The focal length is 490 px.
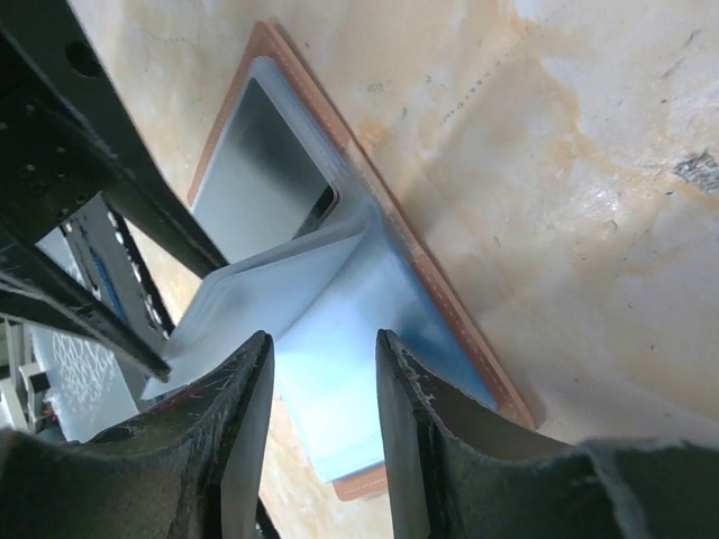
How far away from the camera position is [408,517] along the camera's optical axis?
8.7 cm

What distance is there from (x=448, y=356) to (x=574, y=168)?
62 millimetres

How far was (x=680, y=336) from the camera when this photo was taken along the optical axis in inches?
4.02

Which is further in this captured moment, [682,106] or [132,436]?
[682,106]

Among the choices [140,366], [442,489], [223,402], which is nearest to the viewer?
[442,489]

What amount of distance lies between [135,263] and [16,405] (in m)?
0.808

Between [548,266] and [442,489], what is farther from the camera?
[548,266]

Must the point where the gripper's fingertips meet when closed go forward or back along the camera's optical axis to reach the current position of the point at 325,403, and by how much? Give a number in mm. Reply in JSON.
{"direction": "forward", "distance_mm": 37}

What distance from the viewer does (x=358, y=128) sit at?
0.502 ft

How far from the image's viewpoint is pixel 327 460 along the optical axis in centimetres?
19.3

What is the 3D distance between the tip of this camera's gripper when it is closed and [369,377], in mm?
28

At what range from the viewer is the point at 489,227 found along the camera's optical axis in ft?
0.420

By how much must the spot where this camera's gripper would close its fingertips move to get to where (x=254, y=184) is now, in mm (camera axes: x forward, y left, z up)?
(37, 30, 54)

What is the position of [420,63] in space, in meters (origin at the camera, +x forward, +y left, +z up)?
(0.131, -0.016, 0.055)

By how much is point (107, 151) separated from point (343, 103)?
7.2cm

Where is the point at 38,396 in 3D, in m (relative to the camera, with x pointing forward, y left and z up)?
(0.720, 0.496, -0.197)

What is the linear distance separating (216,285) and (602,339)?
90 millimetres

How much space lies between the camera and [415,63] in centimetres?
13.2

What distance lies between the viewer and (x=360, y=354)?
168mm

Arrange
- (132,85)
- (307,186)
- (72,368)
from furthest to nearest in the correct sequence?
1. (72,368)
2. (132,85)
3. (307,186)

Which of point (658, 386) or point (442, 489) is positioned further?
point (658, 386)

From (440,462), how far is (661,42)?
8.7 cm

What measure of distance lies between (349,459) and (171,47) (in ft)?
0.666

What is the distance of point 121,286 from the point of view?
14.22 inches

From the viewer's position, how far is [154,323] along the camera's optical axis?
0.330 m

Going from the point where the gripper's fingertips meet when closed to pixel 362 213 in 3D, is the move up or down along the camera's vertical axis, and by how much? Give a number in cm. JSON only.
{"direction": "up", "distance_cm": 3.9}

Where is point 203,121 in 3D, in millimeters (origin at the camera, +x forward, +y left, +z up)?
(221, 72, 68)
